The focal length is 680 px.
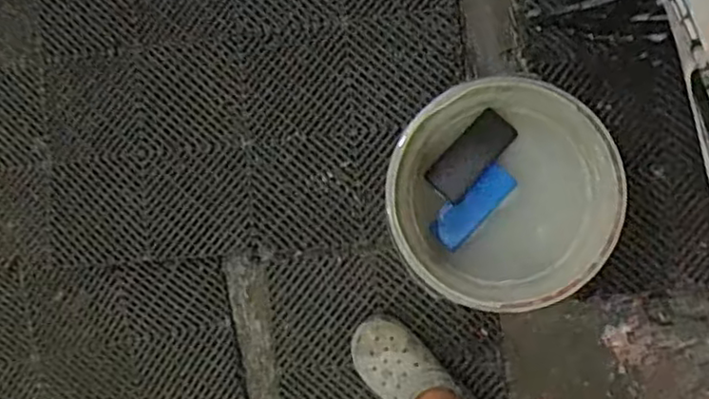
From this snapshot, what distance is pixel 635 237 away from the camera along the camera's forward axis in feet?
3.79

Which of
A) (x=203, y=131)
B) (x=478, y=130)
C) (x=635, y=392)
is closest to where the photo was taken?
(x=478, y=130)

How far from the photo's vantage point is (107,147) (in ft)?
4.27

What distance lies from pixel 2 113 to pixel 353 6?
735mm

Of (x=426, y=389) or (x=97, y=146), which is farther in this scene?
(x=97, y=146)

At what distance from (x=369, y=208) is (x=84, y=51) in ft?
2.08

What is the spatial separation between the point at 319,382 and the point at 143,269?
390 mm

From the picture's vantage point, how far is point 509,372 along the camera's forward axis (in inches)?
47.32

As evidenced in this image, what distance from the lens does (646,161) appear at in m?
1.14

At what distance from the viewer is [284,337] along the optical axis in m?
1.25

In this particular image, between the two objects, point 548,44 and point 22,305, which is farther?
point 22,305

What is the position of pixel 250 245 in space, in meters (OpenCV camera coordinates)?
(-0.191, 0.084, 1.254)

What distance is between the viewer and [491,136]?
3.394 ft

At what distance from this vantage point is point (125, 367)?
1.31 metres

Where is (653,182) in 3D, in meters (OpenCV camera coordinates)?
(0.501, -0.028, 1.143)

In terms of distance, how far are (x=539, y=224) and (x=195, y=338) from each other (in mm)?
676

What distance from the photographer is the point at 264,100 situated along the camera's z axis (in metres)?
1.27

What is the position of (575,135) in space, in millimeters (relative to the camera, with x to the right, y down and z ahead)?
(327, -95, 1011)

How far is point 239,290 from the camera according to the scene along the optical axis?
1.26 meters

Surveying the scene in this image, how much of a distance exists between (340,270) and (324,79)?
0.35 m

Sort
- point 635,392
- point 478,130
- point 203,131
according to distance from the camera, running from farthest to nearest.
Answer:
point 203,131, point 635,392, point 478,130

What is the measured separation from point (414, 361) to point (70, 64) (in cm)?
86.1

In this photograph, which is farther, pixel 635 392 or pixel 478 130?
pixel 635 392
